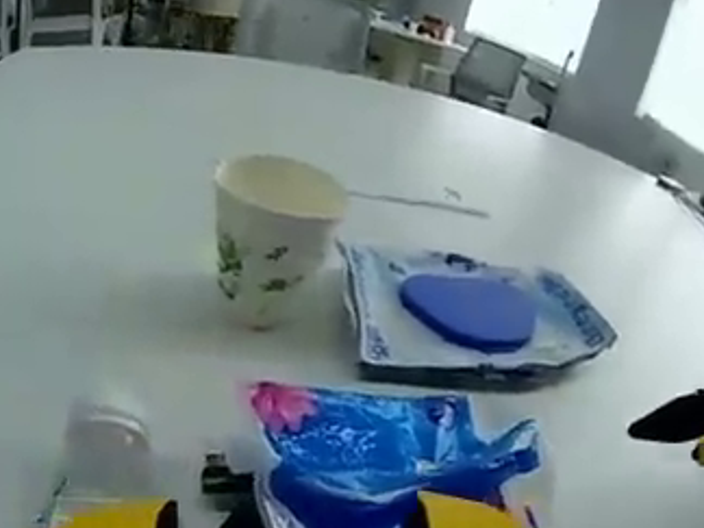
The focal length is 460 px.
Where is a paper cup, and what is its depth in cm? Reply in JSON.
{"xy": [257, 185], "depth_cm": 25.3}
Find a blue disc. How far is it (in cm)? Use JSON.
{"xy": [479, 313], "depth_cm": 29.2}
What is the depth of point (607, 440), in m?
0.242
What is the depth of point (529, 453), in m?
0.169
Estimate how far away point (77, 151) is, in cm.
39.7
